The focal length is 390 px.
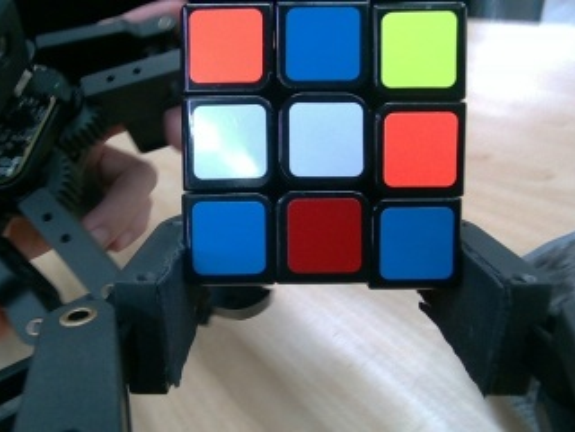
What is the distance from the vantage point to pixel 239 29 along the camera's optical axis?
0.237ft

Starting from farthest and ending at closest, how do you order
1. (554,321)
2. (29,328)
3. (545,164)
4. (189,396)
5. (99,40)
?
(545,164), (189,396), (99,40), (29,328), (554,321)

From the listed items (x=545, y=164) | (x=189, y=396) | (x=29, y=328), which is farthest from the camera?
(x=545, y=164)

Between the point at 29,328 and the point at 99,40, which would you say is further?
the point at 99,40

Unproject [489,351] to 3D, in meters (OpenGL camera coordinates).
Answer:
(0.036, -0.024, -0.071)

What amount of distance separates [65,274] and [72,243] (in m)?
0.200

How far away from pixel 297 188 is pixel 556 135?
0.945 ft

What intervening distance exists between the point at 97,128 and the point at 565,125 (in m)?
0.316

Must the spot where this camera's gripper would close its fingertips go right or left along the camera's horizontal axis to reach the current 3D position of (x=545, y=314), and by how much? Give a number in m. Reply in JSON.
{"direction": "right", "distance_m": 0.037}

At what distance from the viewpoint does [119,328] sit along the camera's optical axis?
6.6 centimetres

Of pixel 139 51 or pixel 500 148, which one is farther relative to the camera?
pixel 500 148

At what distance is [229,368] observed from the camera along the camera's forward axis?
204mm

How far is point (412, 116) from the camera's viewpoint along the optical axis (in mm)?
74

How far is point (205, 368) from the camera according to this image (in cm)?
20.6

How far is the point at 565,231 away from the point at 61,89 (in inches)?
10.10

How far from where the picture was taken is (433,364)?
0.183 meters

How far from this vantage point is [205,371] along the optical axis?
0.205 meters

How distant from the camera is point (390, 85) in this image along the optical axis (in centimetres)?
7.4

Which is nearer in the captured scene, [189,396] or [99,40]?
[99,40]

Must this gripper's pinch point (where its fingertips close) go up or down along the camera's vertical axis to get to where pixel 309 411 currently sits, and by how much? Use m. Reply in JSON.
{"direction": "down", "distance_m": 0.083}

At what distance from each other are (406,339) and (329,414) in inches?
2.08

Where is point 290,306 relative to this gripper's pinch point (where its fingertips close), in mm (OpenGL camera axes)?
(-6, -46, -112)

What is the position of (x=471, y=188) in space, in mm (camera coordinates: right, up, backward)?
(124, 19, -264)

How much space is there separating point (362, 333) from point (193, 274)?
0.145m

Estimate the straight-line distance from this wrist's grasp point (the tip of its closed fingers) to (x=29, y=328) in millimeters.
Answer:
88

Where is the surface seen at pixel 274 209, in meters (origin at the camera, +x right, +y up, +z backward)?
(-0.003, 0.001, -0.077)

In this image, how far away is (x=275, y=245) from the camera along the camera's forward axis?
78 mm
